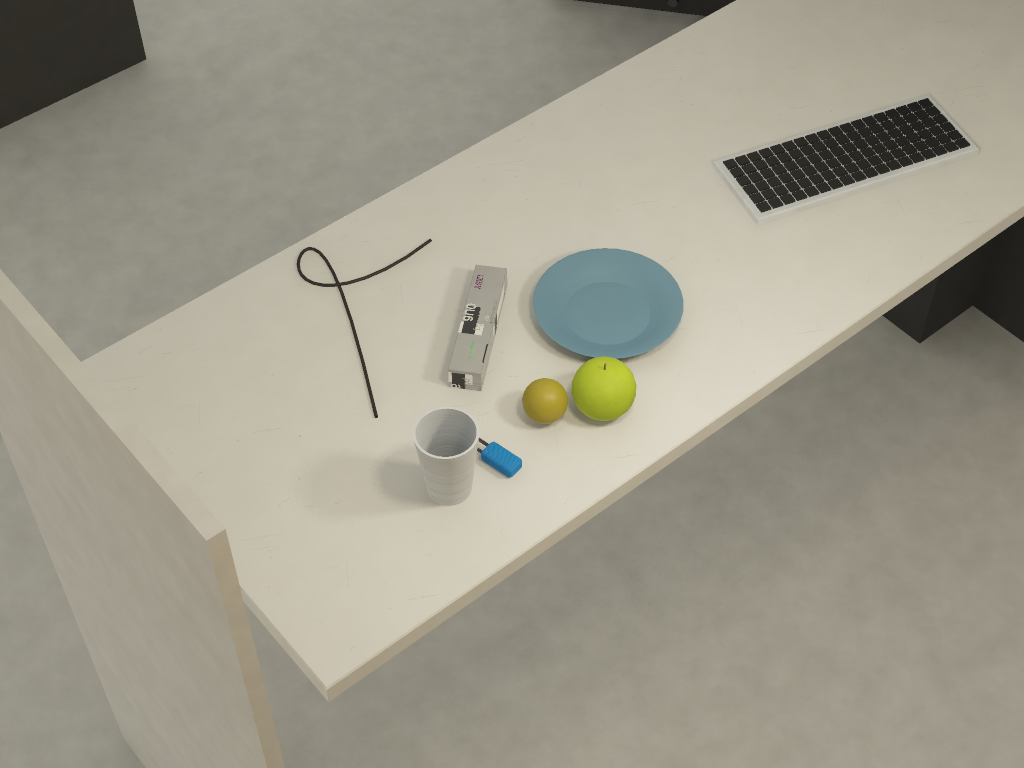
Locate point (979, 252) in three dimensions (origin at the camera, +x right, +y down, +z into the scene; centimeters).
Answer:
(91.6, -25.8, 316.1)

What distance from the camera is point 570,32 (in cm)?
390.5

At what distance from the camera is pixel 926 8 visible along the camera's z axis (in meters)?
2.531

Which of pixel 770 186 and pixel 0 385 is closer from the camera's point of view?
pixel 0 385

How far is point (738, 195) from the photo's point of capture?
2247mm

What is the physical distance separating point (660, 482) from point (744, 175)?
0.908 meters

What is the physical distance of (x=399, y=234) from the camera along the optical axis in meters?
2.216

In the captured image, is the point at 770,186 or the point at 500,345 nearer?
the point at 500,345

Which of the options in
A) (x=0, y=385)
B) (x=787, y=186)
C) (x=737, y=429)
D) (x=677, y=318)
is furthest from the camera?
(x=737, y=429)

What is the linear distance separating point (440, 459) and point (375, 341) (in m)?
0.308

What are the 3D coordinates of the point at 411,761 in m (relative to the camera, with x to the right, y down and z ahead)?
(-0.166, 0.624, 2.669)

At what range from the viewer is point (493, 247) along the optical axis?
7.214 feet

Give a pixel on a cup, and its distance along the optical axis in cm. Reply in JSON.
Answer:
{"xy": [447, 441], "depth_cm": 191.7}

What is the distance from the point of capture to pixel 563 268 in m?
2.145

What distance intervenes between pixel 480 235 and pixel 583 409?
14.25 inches

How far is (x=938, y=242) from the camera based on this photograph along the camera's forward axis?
86.57 inches

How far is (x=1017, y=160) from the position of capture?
90.69 inches

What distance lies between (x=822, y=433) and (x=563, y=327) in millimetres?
1156
